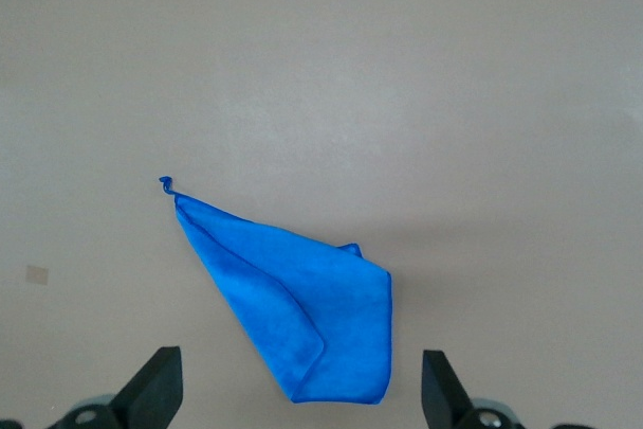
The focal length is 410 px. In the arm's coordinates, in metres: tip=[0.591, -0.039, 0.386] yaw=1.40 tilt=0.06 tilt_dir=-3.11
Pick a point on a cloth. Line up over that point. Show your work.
Cloth: pixel (310, 302)
Going straight down, the gripper lands at: (325, 235)
Gap right in the image ~ -0.022 m
Gap up in the image ~ -0.091 m
Image right, in the arm's axes = (cos(yaw), sin(yaw)) = (cos(1.40), sin(1.40)) = (0.170, 0.985)
Image up, in the arm's axes = (-sin(yaw), cos(yaw)) = (-0.985, 0.170)
Move = gap right * image right + gap up * image up = -0.022 * (0.170, 0.985) + (-0.091) * (-0.985, 0.170) = (0.086, -0.037) m
Target = tip + move = (0.591, -0.039) + (0.086, -0.037) = (0.677, -0.076) m
Distance to move = sqrt(0.086**2 + (-0.037)**2) = 0.094 m
Lined up before the move (within 0.02 m)? 0.094 >= 0.02, so no
